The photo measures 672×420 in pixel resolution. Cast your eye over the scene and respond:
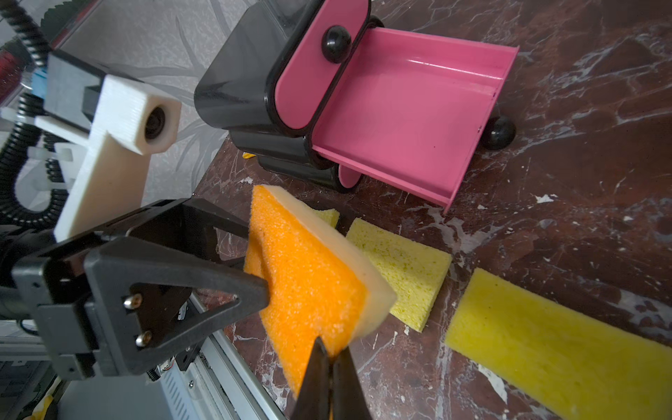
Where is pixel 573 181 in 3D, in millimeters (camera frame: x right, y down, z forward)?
(226, -26, 216)

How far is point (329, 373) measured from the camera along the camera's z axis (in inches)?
3.11

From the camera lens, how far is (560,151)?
231mm

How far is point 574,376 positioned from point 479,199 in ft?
0.492

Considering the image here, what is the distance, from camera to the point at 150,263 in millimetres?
113

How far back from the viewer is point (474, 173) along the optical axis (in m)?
0.267

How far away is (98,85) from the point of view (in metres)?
0.110

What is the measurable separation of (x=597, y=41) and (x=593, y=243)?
0.214m

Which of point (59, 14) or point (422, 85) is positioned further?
point (59, 14)

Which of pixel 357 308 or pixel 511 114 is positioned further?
pixel 511 114

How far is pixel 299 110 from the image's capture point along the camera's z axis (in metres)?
0.239

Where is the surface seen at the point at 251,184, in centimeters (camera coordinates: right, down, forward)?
(-16.6, -5.5, 50.7)

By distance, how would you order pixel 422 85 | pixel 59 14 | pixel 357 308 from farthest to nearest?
1. pixel 59 14
2. pixel 422 85
3. pixel 357 308

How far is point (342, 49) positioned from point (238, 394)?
409mm

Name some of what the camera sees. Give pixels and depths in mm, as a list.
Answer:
- orange sponge (308, 283): 99 mm
- pulled-out pink drawer (399, 109): 291 mm

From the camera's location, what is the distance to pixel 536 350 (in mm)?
173

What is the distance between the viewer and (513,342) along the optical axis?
18.1 centimetres

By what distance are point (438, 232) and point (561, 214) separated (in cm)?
10.3
